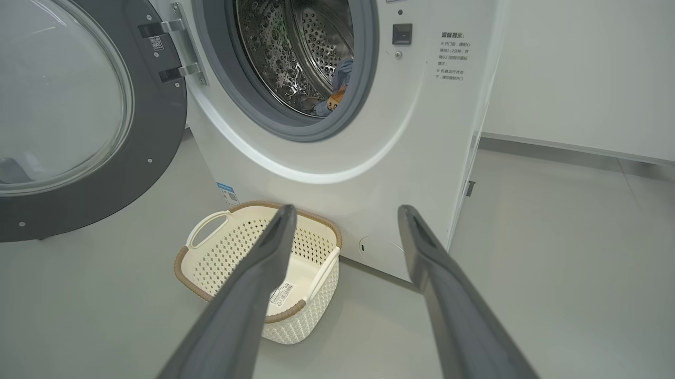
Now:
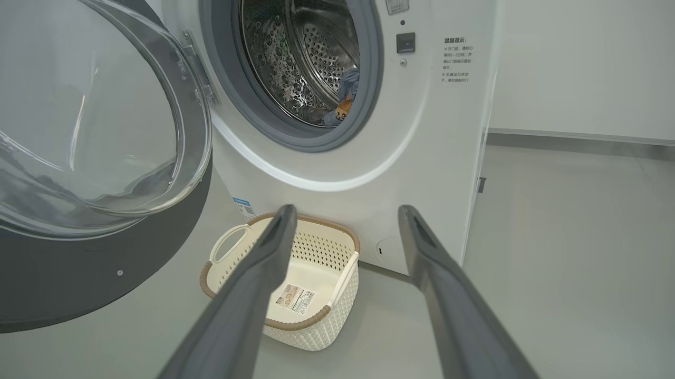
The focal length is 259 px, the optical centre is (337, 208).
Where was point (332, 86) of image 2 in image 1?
[328, 76]
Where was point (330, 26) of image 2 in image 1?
[330, 13]
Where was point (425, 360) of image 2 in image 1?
[399, 360]
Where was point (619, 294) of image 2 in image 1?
[595, 306]
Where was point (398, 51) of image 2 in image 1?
[394, 43]
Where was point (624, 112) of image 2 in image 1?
[616, 127]
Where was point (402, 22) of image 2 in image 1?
[399, 12]
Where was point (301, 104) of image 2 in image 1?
[295, 91]
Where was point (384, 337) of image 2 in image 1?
[360, 335]
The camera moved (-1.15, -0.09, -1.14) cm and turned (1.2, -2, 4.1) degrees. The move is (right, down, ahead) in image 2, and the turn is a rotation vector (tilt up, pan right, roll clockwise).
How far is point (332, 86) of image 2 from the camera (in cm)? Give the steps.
Match in image 1: (328, 76)
Lens distortion: small
Corrected for the turn = (328, 76) rotated by (-1.2, 2, -4.1) degrees = (328, 84)
Disparity in x = 328 - 332 = -4 px, too small to triangulate
Estimated depth ≈ 70.8 cm
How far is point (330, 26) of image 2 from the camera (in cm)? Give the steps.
Match in image 1: (330, 13)
Lens distortion: small
Corrected for the turn = (330, 13) rotated by (-1.2, 2, -4.1) degrees = (326, 22)
Disparity in x = 326 - 330 = -4 px, too small to triangulate
Estimated depth ≈ 66.6 cm
